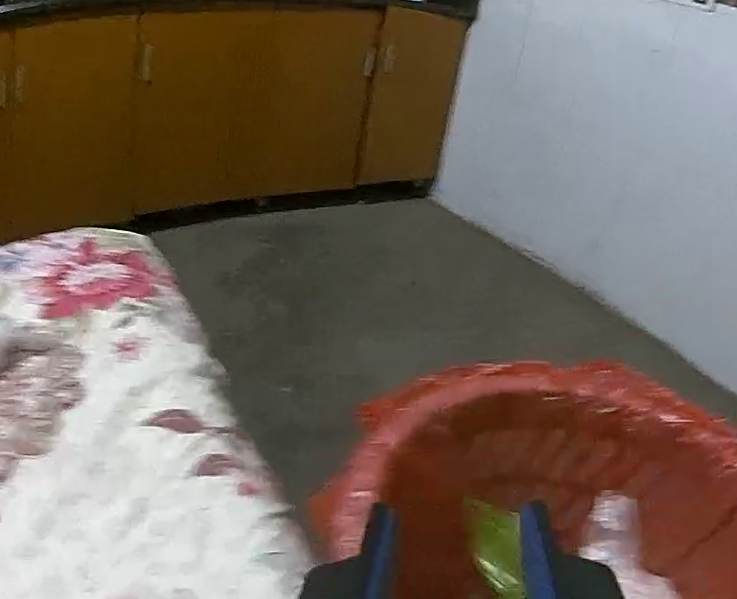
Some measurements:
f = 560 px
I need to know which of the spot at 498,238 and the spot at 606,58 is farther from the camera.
The spot at 498,238
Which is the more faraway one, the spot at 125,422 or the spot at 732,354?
The spot at 732,354
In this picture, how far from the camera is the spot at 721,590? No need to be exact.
0.3 m
